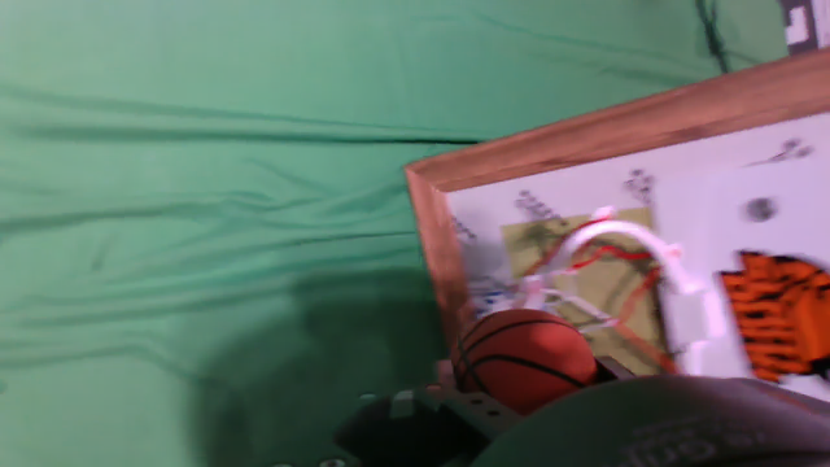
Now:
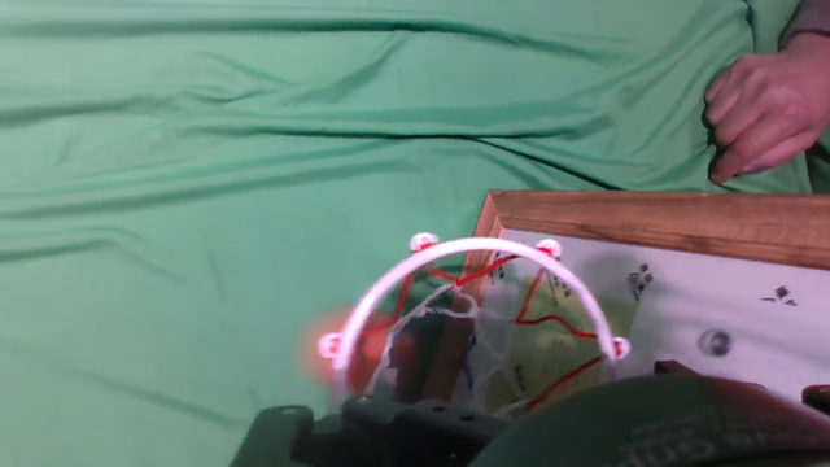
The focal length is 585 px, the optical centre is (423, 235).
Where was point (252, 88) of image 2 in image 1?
[295, 197]
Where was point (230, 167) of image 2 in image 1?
[267, 275]
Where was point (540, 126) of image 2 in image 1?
hidden
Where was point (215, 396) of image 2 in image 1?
out of view
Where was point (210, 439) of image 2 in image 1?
out of view
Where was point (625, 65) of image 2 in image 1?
hidden
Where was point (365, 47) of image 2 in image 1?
[406, 160]
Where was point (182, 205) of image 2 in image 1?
[216, 312]
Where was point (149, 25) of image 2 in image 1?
[198, 130]
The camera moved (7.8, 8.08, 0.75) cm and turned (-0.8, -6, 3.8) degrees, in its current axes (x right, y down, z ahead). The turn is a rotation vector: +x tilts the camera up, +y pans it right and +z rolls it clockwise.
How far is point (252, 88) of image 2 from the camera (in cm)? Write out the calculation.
Same point in image 1: (295, 197)
Lens distortion: small
With the camera's turn undone = (295, 197) rotated by (0.8, 6, -3.8) degrees = (355, 196)
Parallax in y = 196 - 88 = 108 px
Pixels from centre = 196 - 235 = -39 px
Depth = (focal length × move down - pixels from centre × move ahead) / parallax = (585 × 8.08 - (-39) × 0.75) / 108 = (4726.8 - (-29.25)) / 108 = 4756.05 / 108 = 44.0 cm
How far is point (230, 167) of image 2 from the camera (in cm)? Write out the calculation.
Same point in image 1: (267, 275)
Lens distortion: small
With the camera's turn undone = (267, 275) rotated by (0.8, 6, -3.8) degrees = (334, 274)
Parallax in y = 274 - 167 = 107 px
Pixels from centre = 274 - 235 = 39 px
Depth = (focal length × move down - pixels from centre × move ahead) / parallax = (585 × 8.08 - 39 × 0.75) / 107 = (4726.8 - 29.25) / 107 = 4697.55 / 107 = 43.9 cm
